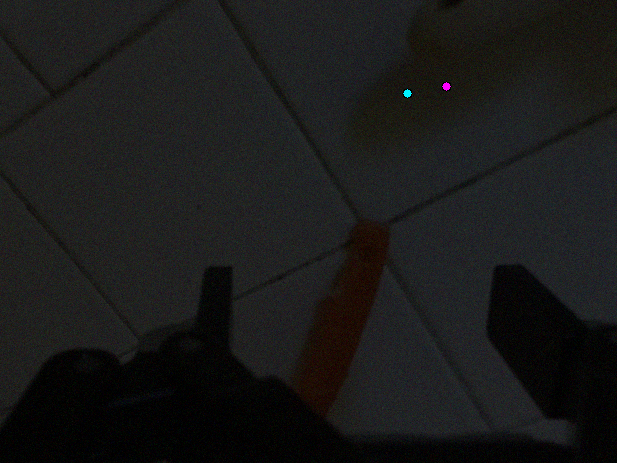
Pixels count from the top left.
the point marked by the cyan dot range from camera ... 8.4 inches.
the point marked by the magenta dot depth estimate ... 8.3 inches.
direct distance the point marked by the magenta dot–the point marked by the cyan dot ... 0.5 inches.
